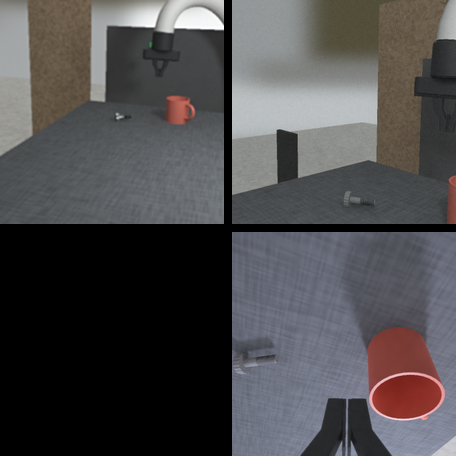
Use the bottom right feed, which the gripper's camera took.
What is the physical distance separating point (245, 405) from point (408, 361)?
0.303 m

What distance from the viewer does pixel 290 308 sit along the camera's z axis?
249 millimetres

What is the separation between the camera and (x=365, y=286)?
0.226m

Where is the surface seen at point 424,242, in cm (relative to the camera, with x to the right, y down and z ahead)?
(7.6, -9.7, 19.6)

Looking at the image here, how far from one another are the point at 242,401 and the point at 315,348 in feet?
0.599

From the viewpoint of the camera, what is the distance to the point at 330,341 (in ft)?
0.901

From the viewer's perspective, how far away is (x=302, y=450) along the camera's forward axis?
1.495 feet

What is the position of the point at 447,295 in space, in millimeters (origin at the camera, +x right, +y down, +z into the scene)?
(113, -54, 226)

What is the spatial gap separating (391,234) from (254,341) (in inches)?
8.36

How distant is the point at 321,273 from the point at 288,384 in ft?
0.614

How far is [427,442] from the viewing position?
408 millimetres

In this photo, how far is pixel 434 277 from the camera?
21.5 cm

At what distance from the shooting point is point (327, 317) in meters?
0.253

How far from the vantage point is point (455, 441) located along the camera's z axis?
1816mm

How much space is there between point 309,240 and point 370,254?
0.061 metres

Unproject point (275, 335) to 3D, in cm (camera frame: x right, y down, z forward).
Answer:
(-8.9, -1.1, 27.5)

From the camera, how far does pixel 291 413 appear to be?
0.377 m
